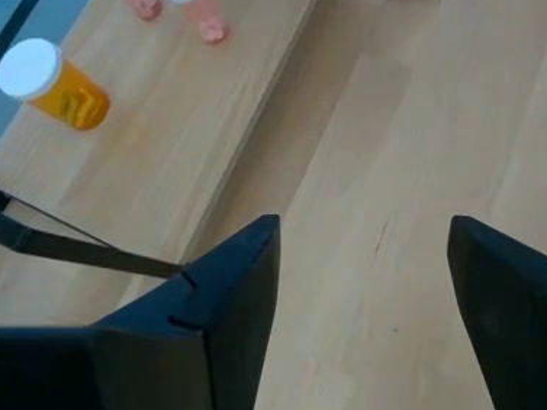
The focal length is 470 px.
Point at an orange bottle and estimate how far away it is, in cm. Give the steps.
Location: (38, 78)
Endpoints: (41, 110), (66, 61)
Size in pixels = sqrt((66 - 41)^2 + (110 - 61)^2) = 55 px
Physical size ≈ 3.9 cm
Distance = focal length * physical size / size in pixels = 470 * 3.9 / 55 = 33.3 cm
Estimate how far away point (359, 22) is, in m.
0.41
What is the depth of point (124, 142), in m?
0.36
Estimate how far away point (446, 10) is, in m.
0.40
